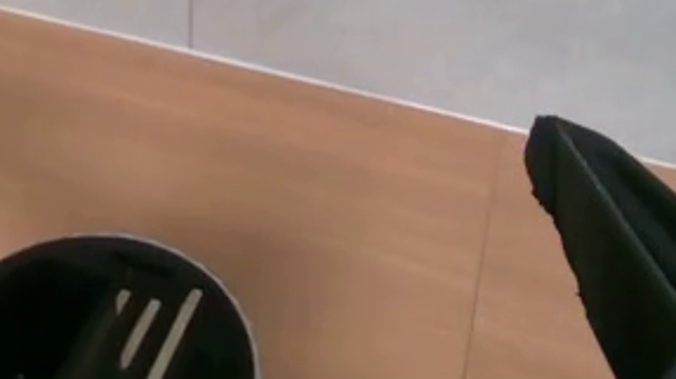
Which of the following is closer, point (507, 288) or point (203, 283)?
point (203, 283)

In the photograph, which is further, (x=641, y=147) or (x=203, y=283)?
(x=641, y=147)

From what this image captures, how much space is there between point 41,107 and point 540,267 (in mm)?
480

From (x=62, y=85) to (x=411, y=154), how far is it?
356mm

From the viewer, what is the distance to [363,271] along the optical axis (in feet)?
2.09

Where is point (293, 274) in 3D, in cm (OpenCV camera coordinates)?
(-3.8, 6.7, 62.5)

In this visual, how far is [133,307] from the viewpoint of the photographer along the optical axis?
0.33 meters

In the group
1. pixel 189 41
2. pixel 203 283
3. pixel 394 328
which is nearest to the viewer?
pixel 203 283

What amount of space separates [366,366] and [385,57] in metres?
0.32

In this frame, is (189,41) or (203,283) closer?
(203,283)

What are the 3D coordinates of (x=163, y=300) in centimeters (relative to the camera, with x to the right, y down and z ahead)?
(-7.7, 4.9, 33.5)

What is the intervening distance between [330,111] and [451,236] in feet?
0.59

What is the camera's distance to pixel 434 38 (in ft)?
2.44

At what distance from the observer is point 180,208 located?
659 millimetres

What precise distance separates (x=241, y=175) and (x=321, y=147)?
0.281ft

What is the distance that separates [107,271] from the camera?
339 mm

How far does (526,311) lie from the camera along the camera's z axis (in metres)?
0.63

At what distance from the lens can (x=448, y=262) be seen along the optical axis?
0.66 metres

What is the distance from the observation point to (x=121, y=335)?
0.32m

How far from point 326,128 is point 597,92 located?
0.802ft

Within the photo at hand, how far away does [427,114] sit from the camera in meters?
0.79

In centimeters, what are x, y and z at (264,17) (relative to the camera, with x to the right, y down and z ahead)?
(-7.4, -17.3, 76.6)

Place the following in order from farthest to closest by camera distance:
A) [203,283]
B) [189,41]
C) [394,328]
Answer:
[189,41] → [394,328] → [203,283]
